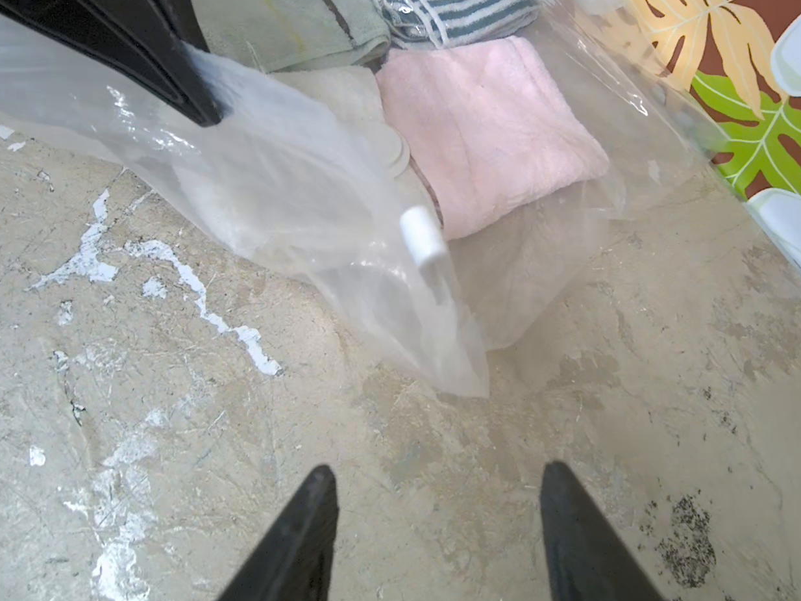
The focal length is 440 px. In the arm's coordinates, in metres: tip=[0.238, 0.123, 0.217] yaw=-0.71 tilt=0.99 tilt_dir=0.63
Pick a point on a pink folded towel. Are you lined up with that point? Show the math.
Pink folded towel: pixel (484, 134)
Where the gripper would land if it went straight down: (326, 488)
Offset right in the image ≈ 0.097 m
Offset up in the image ≈ 0.254 m
Image right, in the arm's axes = (cos(yaw), sin(yaw)) = (cos(-0.71), sin(-0.71)) = (0.758, -0.652)
Image up, in the arm's axes = (-sin(yaw), cos(yaw)) = (0.652, 0.758)
Move = offset right × image right + offset up × image up = 0.097 × (0.758, -0.652) + 0.254 × (0.652, 0.758) = (0.239, 0.129) m
Goal = tip + move = (0.238, 0.123) + (0.239, 0.129) = (0.477, 0.252) m
Length of the move = √(0.239² + 0.129²) = 0.272 m
Lined up (within 0.02 m)? 0.272 ≥ 0.02, so no
